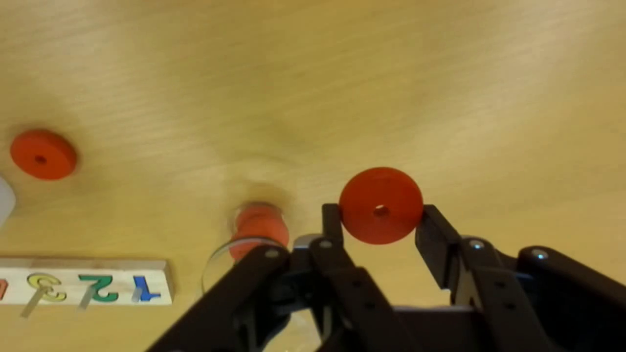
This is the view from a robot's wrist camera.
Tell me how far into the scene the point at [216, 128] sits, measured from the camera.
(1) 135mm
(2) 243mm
(2) 243mm
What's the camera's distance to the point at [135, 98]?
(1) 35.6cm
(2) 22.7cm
(2) 22.7cm
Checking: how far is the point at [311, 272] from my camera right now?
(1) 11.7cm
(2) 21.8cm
(1) 11.7cm
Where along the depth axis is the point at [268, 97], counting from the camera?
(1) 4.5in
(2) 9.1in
(2) 9.1in
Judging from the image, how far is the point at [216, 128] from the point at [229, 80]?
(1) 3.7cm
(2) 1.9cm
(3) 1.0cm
(1) 3.7cm
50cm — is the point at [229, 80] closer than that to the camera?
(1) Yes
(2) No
(1) Yes
